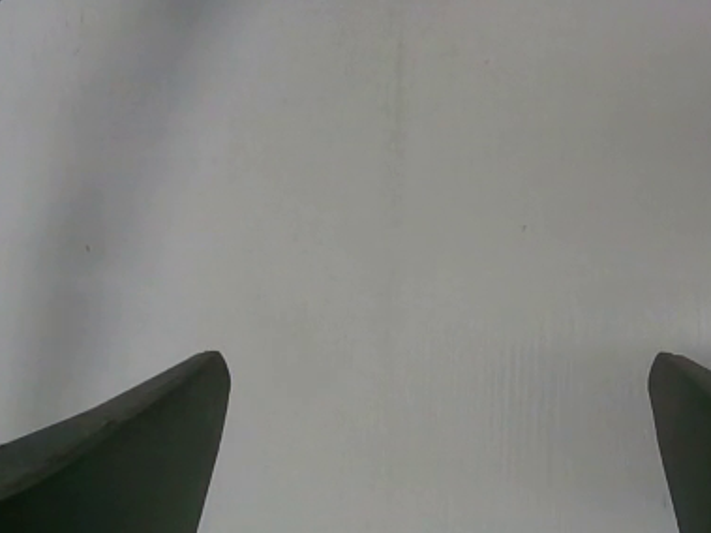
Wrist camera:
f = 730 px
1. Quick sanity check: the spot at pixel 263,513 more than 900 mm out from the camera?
nope
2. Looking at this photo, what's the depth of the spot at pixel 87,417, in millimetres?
I'd estimate 109 mm.
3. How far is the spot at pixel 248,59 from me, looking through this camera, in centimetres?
Estimated at 55.6 cm.
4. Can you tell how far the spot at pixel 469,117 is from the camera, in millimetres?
Looks like 446 mm.
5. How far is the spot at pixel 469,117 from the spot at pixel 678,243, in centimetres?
The distance is about 15.0 cm.
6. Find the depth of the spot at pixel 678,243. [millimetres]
Roughly 366 mm.
